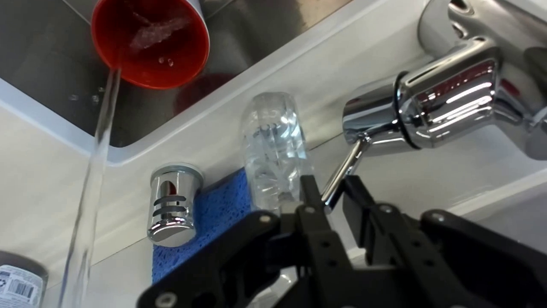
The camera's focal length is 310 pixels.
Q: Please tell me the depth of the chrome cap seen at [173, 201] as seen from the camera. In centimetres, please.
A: I'd say 24.5 cm.
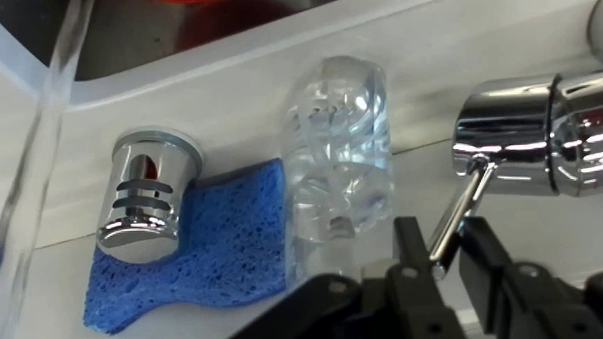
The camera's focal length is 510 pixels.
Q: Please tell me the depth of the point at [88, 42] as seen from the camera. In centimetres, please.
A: I'd say 28.7 cm.
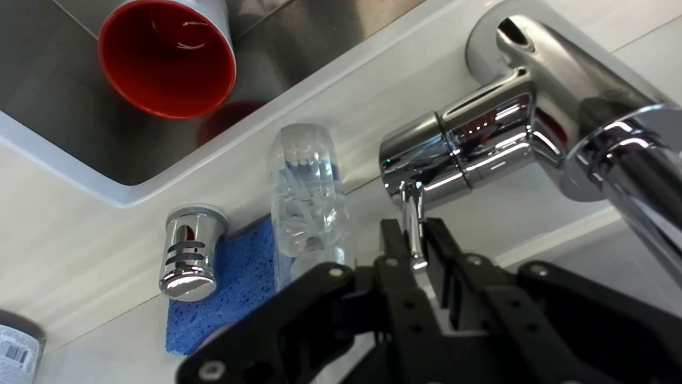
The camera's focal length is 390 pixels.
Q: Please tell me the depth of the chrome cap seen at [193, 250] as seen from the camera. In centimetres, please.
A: I'd say 26.5 cm.
